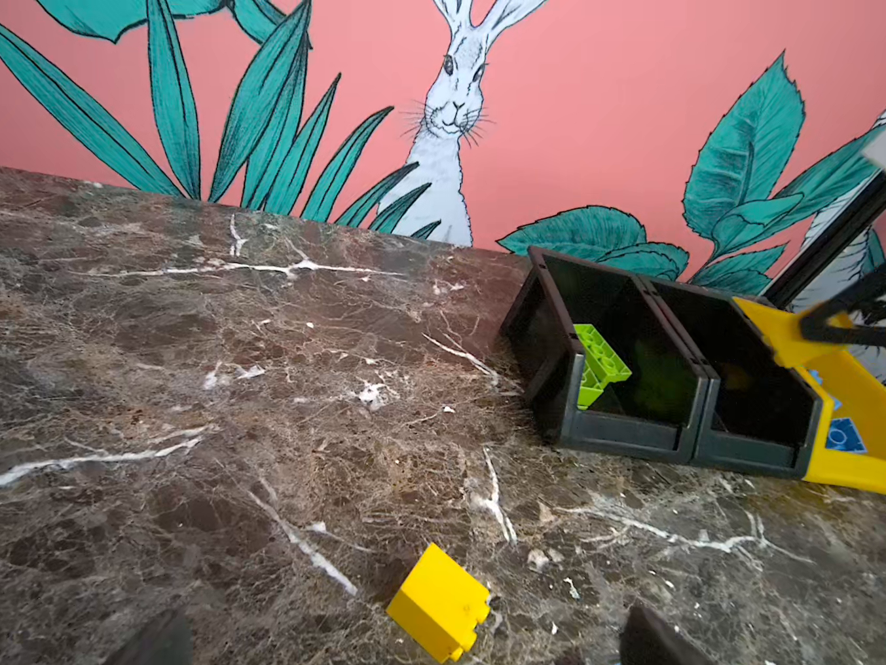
Does a rightward nudge carry the black bin at (x=616, y=304) away from the centre or toward the centre of the image? away from the centre
Would pulling the black bin at (x=616, y=304) to the left bring it closer to the centre of the photo? yes
